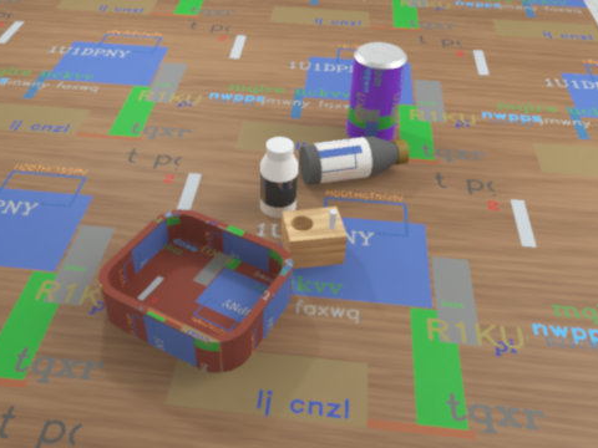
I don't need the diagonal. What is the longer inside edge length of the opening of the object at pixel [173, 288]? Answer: About 5.8 inches
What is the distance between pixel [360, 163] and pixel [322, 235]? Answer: About 5.9 inches
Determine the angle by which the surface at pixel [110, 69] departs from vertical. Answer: About 90°
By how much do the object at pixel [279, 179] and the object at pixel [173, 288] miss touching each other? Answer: About 3.1 inches
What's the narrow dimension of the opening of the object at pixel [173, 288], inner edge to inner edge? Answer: About 4.9 inches
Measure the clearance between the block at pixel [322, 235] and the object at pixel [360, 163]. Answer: About 3.0 inches
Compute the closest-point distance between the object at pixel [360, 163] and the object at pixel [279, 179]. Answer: About 1.0 inches
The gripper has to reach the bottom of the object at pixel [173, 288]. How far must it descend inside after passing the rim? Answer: About 1.4 inches
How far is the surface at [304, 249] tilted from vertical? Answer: About 0°
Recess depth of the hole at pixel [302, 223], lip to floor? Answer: About 0.5 inches
